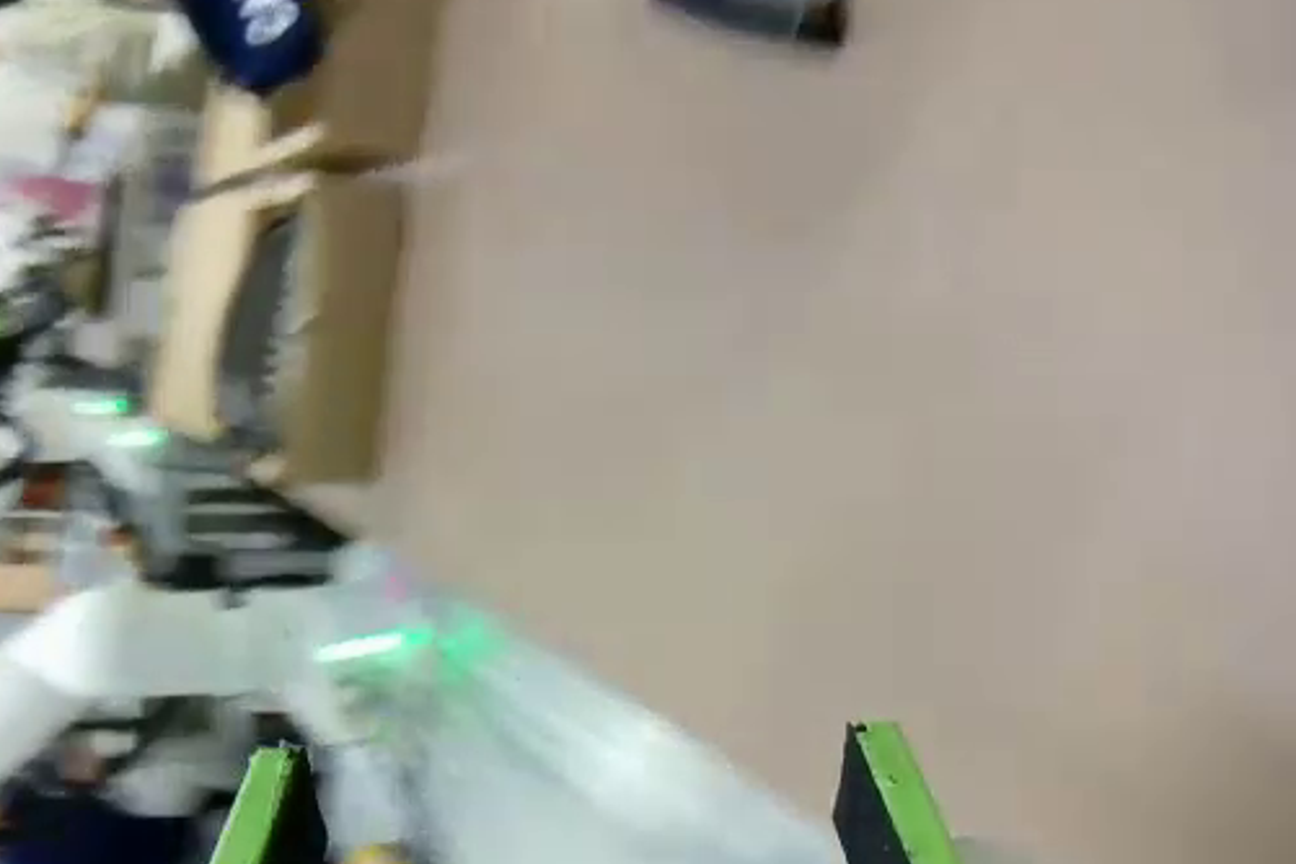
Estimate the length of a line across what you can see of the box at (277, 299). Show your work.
Actual span: about 25.6 cm
Edges: (257, 478), (292, 174)
Span in pixels = sqrt((292 - 257)^2 + (478 - 174)^2) = 306 px
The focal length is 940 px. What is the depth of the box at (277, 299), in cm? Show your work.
Distance = focal length * actual span / span in pixels = 940 * 25.6 / 306 = 78.6 cm
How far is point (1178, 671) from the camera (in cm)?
25.7
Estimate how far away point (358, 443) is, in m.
0.76
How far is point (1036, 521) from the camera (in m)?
0.30
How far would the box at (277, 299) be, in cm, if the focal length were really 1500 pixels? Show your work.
Distance = focal length * actual span / span in pixels = 1500 * 25.6 / 306 = 125.5 cm
